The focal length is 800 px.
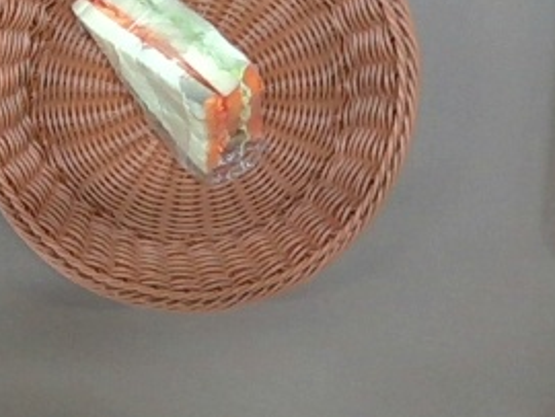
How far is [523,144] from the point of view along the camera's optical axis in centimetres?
61.0

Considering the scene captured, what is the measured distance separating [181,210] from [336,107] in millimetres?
130

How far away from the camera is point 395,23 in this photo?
0.519 metres

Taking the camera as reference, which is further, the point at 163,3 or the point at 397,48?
the point at 397,48

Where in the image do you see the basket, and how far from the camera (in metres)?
(331, 83), 0.565 metres

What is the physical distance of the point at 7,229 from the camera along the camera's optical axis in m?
0.564

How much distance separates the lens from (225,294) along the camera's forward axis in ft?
1.772

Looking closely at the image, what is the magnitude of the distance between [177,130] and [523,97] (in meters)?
0.259

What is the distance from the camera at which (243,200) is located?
57.2cm

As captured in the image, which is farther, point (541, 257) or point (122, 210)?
point (541, 257)

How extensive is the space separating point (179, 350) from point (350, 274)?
0.462ft

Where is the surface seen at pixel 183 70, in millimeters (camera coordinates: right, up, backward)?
(-53, 77, -444)

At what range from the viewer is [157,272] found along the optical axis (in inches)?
21.47

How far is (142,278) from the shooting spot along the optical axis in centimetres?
53.8

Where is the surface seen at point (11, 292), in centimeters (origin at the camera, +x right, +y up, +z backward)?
(-19.9, -6.3, -57.5)

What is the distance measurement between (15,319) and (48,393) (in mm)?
65

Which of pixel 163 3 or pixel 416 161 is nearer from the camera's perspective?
pixel 163 3

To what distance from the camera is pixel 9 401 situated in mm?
595
